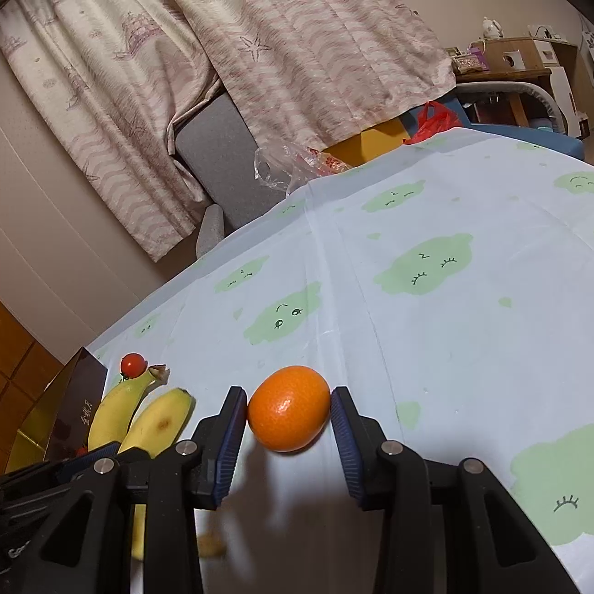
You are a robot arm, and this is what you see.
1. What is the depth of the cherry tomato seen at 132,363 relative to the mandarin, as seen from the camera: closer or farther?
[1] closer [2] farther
[2]
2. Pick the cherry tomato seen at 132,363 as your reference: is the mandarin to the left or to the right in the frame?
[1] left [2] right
[2]
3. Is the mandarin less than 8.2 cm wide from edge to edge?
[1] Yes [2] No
[1]
